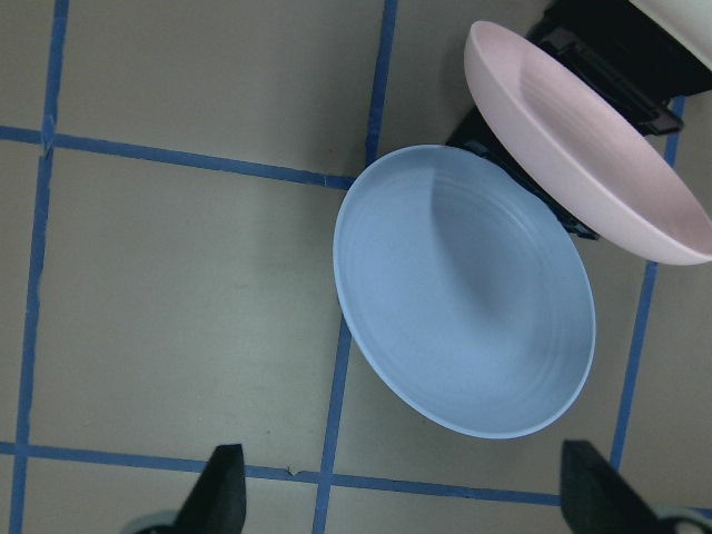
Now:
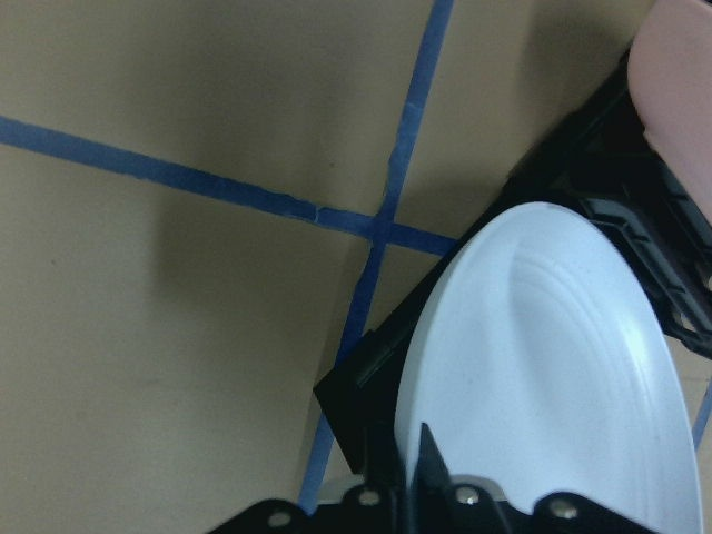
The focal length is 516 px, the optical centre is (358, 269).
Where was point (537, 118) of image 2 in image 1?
[459, 103]
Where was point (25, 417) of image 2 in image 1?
[180, 306]
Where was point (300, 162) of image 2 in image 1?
[312, 151]
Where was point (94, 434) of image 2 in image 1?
[215, 315]
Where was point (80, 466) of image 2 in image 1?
[210, 334]
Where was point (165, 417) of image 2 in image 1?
[252, 305]
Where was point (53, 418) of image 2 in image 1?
[195, 306]
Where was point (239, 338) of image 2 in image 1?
[289, 257]
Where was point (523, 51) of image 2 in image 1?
[442, 64]
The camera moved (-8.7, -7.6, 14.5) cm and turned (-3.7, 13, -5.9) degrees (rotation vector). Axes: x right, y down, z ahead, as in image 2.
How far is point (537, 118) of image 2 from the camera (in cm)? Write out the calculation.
Match in image 1: (459, 103)
Lens distortion: small
Without the rotation = (459, 103) rotated by (3.7, -13, 5.9) degrees = (360, 75)
Shift in x = 360 − 537 = -177 px
Pixels from centre = 360 − 358 = 2 px
Depth = (focal length × move right − pixels from centre × move ahead) / shift = (516 × (-8.7) − 2 × 14.5) / (-177) = (-4489.2 − 29) / (-177) = -4518.2 / (-177) = 25.5 cm
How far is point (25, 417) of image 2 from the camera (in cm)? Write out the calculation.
Match in image 1: (180, 306)
Lens distortion: small
Without the rotation = (180, 306) rotated by (3.7, -13, 5.9) degrees = (34, 248)
Shift in y = 248 − 417 = -169 px
Pixels from centre = 248 − 269 = -21 px
Depth = (focal length × move down − pixels from centre × move ahead) / shift = (516 × (-7.6) − (-21) × 14.5) / (-169) = (-3921.6 − (-304.5)) / (-169) = -3617.1 / (-169) = 21.4 cm
